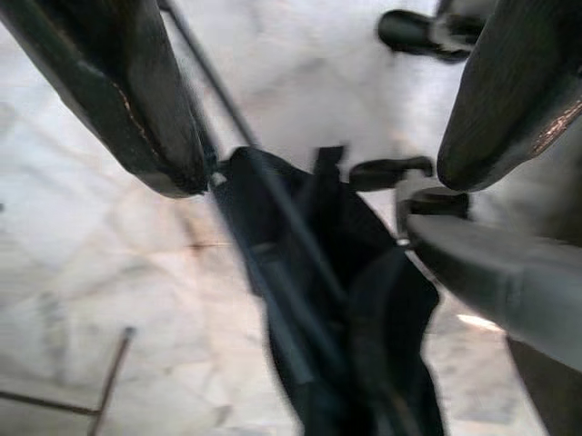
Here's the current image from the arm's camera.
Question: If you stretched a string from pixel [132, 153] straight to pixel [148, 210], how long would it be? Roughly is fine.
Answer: about 36 inches

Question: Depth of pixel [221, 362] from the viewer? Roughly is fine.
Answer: about 43 inches

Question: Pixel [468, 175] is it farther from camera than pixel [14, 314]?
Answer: no

